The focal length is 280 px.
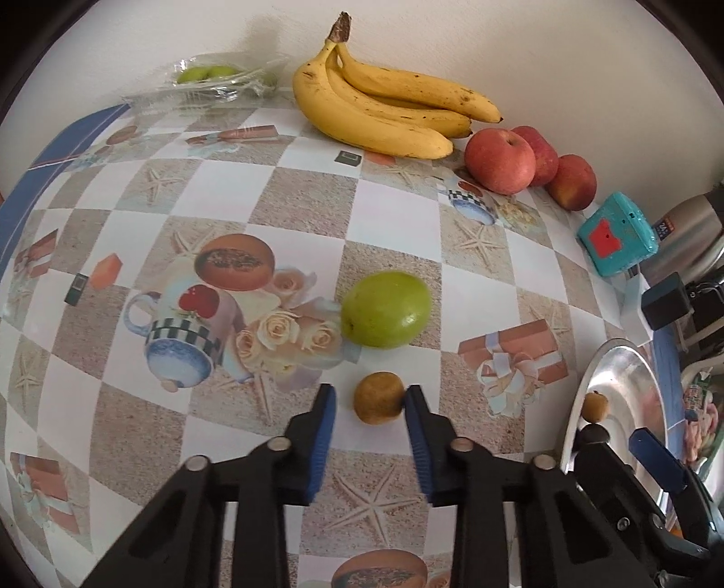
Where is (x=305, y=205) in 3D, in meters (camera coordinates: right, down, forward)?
(-0.042, -0.078, 0.178)

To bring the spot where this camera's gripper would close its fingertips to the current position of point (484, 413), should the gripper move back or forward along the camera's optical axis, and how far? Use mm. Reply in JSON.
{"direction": "forward", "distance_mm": 19}

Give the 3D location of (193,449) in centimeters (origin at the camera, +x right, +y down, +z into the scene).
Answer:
(-8.7, 6.6, 10.8)

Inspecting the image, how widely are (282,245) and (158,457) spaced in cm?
14.4

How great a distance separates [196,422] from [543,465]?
0.487 ft

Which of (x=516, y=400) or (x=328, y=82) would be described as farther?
(x=328, y=82)

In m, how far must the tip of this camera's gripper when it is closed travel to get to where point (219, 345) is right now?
0.081

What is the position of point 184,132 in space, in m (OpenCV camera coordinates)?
(-0.191, -0.195, 0.194)

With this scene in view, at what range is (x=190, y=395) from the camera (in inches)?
4.68

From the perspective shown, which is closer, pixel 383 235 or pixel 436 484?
pixel 436 484

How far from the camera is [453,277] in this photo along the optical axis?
18.1 centimetres

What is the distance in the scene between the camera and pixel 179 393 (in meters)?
0.117

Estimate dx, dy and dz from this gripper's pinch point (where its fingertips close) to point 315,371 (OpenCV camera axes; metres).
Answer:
(-0.026, -0.008, 0.009)

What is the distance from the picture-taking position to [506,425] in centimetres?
14.9

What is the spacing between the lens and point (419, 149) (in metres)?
0.209

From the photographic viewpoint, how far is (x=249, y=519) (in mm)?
48

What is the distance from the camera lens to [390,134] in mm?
200

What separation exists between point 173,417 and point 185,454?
0.020 m

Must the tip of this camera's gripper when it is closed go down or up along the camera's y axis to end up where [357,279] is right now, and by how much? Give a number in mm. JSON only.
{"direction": "up", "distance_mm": 58}

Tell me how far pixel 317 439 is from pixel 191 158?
243 millimetres

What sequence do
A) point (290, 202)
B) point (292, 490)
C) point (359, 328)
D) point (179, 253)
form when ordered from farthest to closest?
point (290, 202)
point (179, 253)
point (359, 328)
point (292, 490)

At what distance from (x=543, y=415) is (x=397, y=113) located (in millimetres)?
289

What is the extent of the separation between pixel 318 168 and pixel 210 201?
3.45 inches

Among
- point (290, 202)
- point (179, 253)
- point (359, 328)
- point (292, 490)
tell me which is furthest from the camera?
point (290, 202)

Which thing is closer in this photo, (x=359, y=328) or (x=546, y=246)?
(x=359, y=328)

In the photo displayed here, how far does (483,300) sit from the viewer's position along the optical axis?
0.180 meters

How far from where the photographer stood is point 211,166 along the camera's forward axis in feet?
0.580
